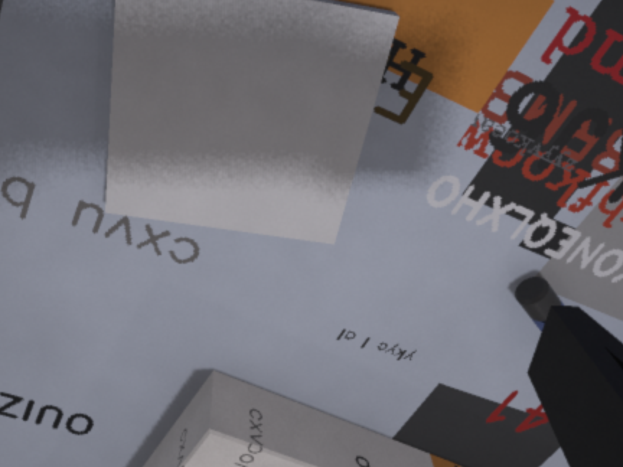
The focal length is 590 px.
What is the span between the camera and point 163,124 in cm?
13.7

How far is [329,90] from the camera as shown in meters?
0.136

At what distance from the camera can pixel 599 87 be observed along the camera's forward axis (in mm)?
147

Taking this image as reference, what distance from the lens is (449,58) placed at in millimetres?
139

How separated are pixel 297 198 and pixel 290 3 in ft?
0.158

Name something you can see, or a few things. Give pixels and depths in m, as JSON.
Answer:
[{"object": "tile", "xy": [238, 103], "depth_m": 0.135}]

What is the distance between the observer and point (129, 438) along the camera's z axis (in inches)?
7.97

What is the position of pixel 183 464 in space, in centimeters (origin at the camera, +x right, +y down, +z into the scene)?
(-3.8, 6.9, 17.5)

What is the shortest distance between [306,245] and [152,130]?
54 mm

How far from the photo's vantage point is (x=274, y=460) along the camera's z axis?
0.580ft

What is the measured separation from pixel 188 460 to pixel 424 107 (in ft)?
0.395

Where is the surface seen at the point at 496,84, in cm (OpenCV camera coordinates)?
(4.5, -3.6, 14.4)

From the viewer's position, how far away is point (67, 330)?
0.571 feet

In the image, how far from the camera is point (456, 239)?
6.62 inches

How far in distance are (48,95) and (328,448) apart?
13.3 cm
